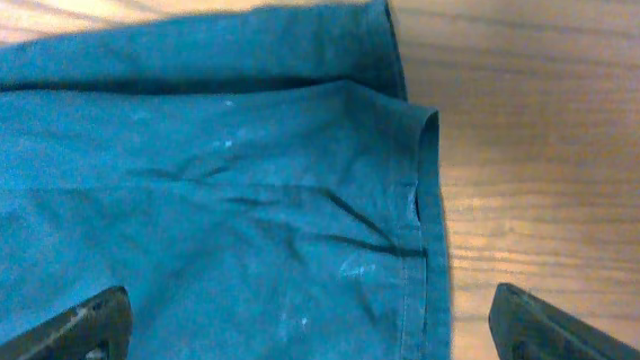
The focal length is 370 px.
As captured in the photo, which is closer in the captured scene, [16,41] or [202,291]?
[202,291]

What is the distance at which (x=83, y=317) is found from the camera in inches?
2.99

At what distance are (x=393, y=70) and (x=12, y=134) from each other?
0.23 m

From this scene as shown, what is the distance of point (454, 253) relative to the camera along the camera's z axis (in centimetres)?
21.1

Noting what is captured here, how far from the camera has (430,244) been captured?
20.7cm

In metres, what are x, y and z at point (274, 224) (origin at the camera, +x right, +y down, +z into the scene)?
(-0.027, 0.026, 0.214)

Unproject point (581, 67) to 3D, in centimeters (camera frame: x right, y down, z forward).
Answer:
(14.9, -6.4, 21.1)

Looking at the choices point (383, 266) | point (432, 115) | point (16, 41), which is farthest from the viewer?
point (16, 41)

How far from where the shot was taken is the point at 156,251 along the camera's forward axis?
8.58 inches

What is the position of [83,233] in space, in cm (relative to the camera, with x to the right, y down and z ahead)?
(-14.7, 3.3, 22.0)

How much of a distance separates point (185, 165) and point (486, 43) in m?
0.19

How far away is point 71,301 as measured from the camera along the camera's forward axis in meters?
0.22

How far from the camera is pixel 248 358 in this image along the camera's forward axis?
0.692ft

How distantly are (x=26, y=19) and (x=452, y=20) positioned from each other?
0.28 meters

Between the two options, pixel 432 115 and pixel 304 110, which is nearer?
pixel 432 115

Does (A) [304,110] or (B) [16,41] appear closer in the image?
(A) [304,110]

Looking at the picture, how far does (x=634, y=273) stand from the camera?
8.02 inches

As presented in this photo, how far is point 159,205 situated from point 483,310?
19.9 centimetres

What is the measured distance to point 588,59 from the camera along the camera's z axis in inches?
8.32

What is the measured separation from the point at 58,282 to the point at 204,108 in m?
0.14

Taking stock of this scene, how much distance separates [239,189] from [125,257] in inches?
3.26

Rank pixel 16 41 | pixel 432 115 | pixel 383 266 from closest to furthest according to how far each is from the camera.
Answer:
pixel 432 115 → pixel 383 266 → pixel 16 41

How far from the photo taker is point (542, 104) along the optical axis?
0.21 m
